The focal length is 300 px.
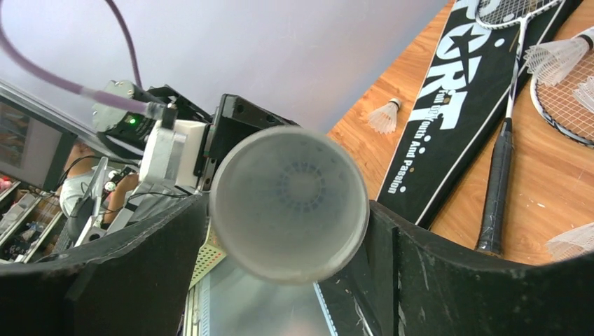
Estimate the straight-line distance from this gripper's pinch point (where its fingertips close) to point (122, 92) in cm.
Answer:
21.7

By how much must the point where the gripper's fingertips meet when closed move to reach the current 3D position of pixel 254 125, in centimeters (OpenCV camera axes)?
(-3.0, -5.5, 12.7)

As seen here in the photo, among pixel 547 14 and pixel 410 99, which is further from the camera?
pixel 410 99

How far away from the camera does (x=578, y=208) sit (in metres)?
0.335

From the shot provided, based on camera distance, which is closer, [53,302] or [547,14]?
[53,302]

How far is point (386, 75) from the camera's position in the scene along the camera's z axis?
77.1cm

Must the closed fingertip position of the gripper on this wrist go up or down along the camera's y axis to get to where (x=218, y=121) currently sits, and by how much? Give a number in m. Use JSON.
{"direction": "up", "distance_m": 0.058}

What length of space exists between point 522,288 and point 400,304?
5.0cm

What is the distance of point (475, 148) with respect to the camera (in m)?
0.454

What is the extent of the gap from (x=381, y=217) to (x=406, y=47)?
81.5 centimetres

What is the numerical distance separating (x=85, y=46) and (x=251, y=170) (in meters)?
0.713

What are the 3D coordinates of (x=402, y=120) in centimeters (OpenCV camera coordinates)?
(22.9, -9.6, 63.3)

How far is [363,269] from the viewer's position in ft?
1.653

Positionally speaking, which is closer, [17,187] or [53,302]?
[53,302]

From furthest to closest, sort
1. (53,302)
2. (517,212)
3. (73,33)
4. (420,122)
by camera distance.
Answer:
(73,33) → (420,122) → (517,212) → (53,302)

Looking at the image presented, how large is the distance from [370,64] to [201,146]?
2.179 ft

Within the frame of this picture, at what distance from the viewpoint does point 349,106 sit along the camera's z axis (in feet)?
2.789

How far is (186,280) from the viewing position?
0.124 metres

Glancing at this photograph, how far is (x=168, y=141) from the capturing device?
0.227 meters

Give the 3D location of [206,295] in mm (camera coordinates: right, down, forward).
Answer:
(-247, 367, 848)

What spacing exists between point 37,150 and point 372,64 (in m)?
0.811

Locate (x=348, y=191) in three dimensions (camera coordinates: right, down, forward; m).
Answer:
(0.025, 0.011, 0.137)

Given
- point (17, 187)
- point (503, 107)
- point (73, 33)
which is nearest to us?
point (503, 107)

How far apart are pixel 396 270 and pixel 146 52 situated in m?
0.749

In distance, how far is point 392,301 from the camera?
9.7 cm

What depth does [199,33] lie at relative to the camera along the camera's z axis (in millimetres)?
683

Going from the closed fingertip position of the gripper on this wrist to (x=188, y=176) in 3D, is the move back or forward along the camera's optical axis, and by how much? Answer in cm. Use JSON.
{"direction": "forward", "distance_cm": 9.8}
